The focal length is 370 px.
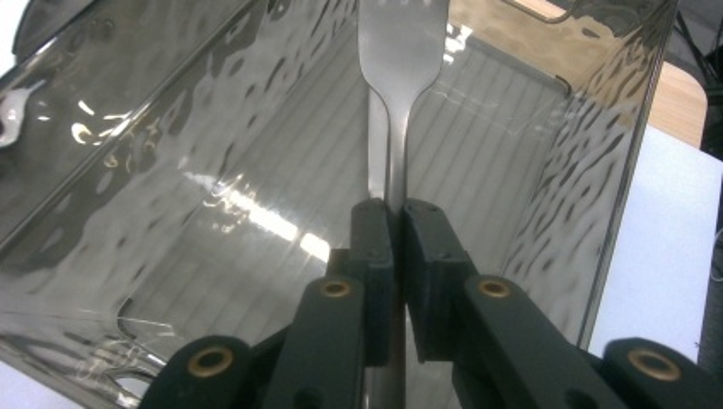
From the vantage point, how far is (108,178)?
0.118 metres

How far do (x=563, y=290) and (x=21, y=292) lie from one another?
0.172 m

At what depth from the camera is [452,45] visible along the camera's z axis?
24.3 centimetres

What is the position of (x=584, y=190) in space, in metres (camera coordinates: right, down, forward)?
(0.095, -0.006, 0.158)

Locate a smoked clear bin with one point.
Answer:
[214, 154]

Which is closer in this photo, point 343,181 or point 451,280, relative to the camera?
point 451,280

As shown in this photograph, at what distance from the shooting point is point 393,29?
91mm

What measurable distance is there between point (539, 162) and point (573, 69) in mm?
68

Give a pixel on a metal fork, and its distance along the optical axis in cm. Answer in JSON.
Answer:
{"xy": [399, 51], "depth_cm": 9.0}

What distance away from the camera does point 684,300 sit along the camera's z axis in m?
0.205

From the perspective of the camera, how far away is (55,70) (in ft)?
0.405

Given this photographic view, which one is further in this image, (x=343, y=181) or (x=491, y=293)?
(x=343, y=181)

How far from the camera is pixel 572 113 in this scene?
0.730 feet

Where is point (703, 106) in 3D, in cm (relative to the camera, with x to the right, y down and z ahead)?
(26.2, -7.5, 28.2)

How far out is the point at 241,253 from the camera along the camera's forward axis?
0.587 ft

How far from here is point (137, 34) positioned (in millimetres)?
147

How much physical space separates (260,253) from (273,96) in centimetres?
8.3

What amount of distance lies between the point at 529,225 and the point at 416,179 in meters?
0.063

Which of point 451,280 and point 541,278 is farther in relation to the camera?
point 541,278
